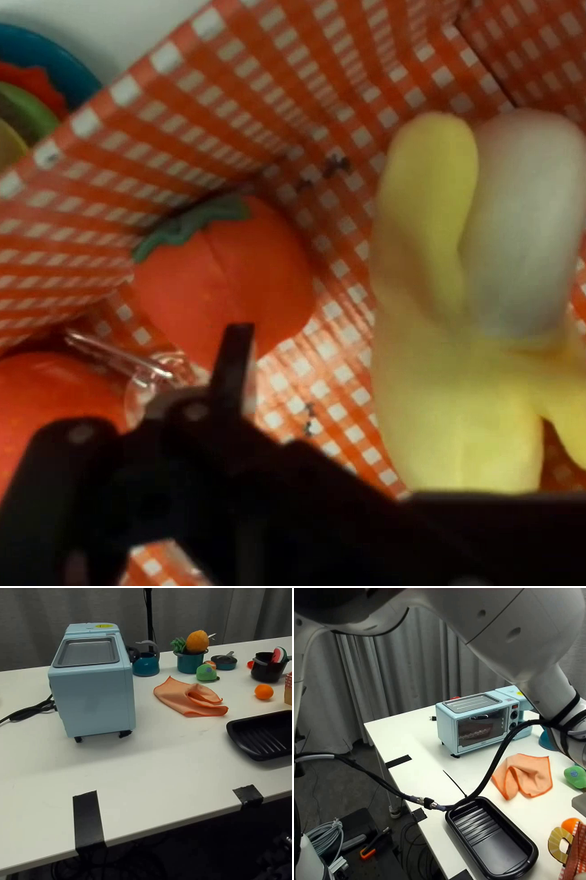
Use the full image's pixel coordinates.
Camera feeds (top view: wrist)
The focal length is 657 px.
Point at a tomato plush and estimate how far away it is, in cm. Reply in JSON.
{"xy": [227, 273], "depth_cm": 18.3}
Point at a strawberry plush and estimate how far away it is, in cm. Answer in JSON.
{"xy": [26, 415], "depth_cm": 20.0}
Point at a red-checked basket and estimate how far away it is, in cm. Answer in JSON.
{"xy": [110, 165], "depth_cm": 14.9}
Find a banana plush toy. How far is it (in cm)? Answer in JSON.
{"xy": [441, 390], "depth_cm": 17.1}
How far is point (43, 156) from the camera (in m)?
0.133
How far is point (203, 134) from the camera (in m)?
0.163
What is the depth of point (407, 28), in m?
0.182
